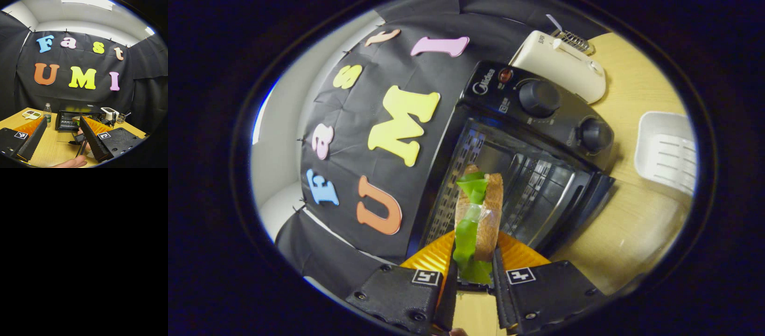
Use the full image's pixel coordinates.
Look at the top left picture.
- What's the depth to the point at (90, 58)?
- approx. 96.1 centimeters
- the depth at the divided snack dish at (31, 114)?
- approx. 48.8 centimeters
- Report the depth value at the point at (51, 71).
- approx. 80.7 centimeters
- How far is the divided snack dish at (31, 114) away from the point at (59, 71)?
- approx. 61.8 centimeters
